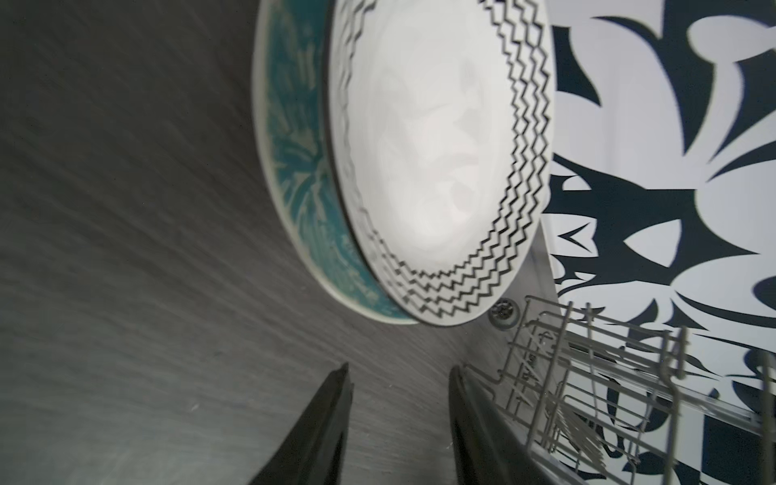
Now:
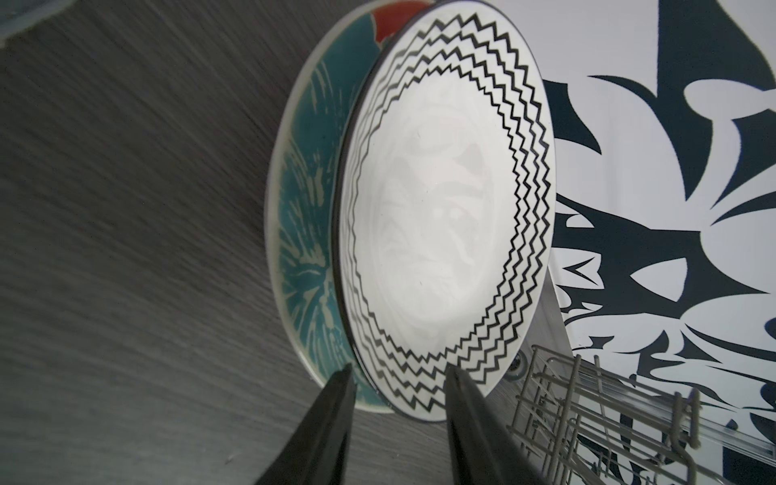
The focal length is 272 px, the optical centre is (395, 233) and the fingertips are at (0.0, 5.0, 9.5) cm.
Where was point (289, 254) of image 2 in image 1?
[277, 119]
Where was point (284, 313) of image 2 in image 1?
[273, 185]
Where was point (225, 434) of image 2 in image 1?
[214, 324]
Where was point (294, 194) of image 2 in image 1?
[281, 58]
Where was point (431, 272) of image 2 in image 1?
[431, 194]
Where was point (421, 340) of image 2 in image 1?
[416, 259]
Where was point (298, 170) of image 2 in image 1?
[286, 34]
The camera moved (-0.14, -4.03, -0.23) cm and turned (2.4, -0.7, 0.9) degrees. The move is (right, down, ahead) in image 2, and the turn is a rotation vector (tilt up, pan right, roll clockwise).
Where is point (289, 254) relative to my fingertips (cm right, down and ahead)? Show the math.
Match in image 1: (277, 119)
Lens distortion: small
Without the rotation = (277, 119) rotated by (-2.4, 0.7, -0.9) degrees = (281, 135)
Shift in y = 135 - 254 = -119 px
Pixels from centre = 135 - 233 = -98 px
Depth = (focal length * move down - pixels from centre * move ahead) / shift = (272 * (-4.03) - (-98) * (-0.23)) / (-119) = (-1096.16 - 22.54) / (-119) = -1118.7 / (-119) = 9.4 cm
Right of the camera = (x - centre x) * depth / focal length = (289 - 395) * 9.4 / 272 = -3.7 cm
Down from the camera = (y - centre y) * depth / focal length = (254 - 233) * 9.4 / 272 = 0.7 cm
From the fingertips = (right, down, depth) - fingertips = (-3.7, 0.7, 9.4) - (0.0, 5.0, 9.5) = (-3.7, -4.3, -0.1) cm
Between the fingers? no
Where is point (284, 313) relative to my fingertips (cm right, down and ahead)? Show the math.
Match in image 1: (273, 185)
Lens distortion: small
Without the rotation = (273, 185) rotated by (-2.4, 0.7, -0.9) degrees = (277, 199)
Shift in y = 199 - 313 = -114 px
Pixels from centre = 199 - 233 = -34 px
Depth = (focal length * move down - pixels from centre * move ahead) / shift = (272 * (-4.03) - (-34) * (-0.23)) / (-114) = (-1096.16 - 7.82) / (-114) = -1103.98 / (-114) = 9.7 cm
Right of the camera ≈ -4.0 cm
Down from the camera ≈ 2.7 cm
From the fingertips = (right, down, depth) - fingertips = (-4.0, 2.7, 9.7) - (0.0, 5.0, 9.5) = (-4.0, -2.3, 0.2) cm
Between the fingers? no
